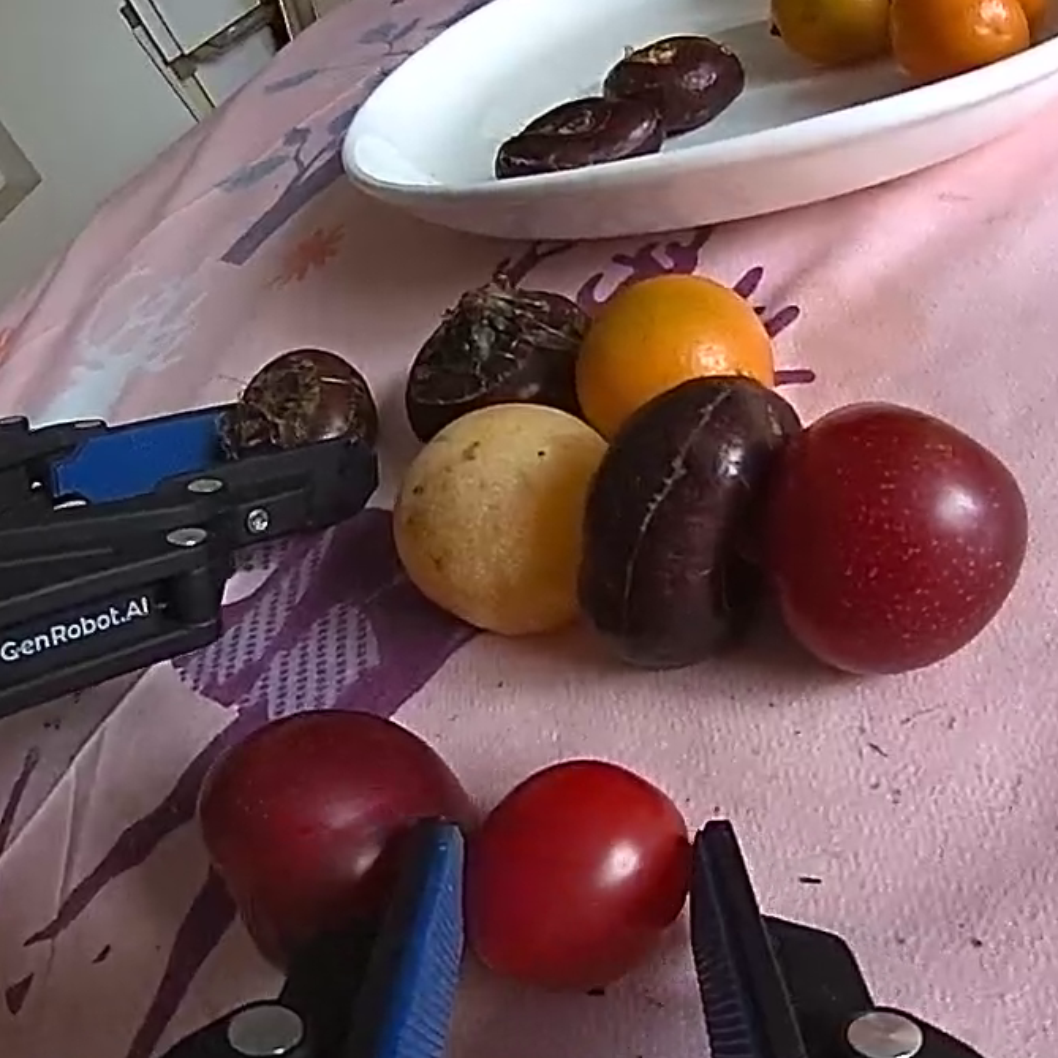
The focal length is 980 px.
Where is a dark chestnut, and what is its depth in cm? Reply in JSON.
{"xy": [682, 481], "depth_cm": 13.5}
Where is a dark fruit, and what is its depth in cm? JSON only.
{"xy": [892, 517], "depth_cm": 11.9}
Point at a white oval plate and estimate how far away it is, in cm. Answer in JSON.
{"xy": [805, 132], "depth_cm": 17.5}
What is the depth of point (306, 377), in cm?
21.9
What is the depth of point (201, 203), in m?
0.418
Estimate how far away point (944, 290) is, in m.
0.188
